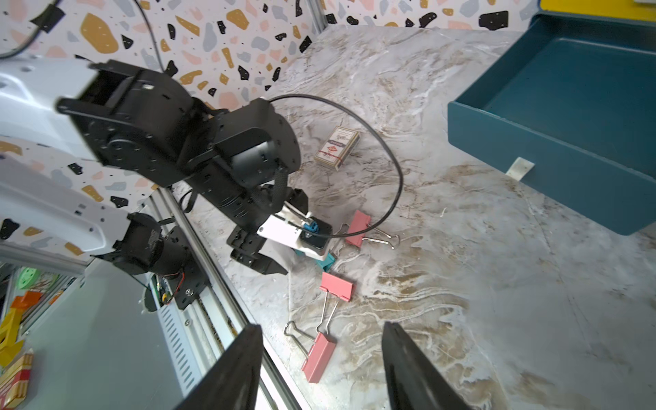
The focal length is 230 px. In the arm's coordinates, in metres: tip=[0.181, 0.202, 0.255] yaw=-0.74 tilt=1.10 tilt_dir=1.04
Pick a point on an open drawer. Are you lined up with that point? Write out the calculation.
Open drawer: at (569, 116)
Where the gripper would land, going straight down: (399, 359)
Offset right in the image ≈ 0.230 m
Offset up in the image ≈ 0.207 m
Image right, in the arm's axes = (cos(yaw), sin(yaw)) = (cos(-0.74), sin(-0.74)) = (0.738, -0.674)
Image up, in the arm's axes = (-sin(yaw), cos(yaw)) = (0.674, 0.738)
Move = offset right · image right + offset up · image up = 0.230 · (0.738, -0.674) + 0.207 · (0.674, 0.738) = (0.309, -0.002) m
Goal = tip + move = (0.181, 0.202) + (0.309, -0.002) = (0.490, 0.200) m
Length of the move = √(0.309² + (-0.002)²) = 0.309 m
Lined up (within 0.02 m)? 0.309 ≥ 0.02, so no
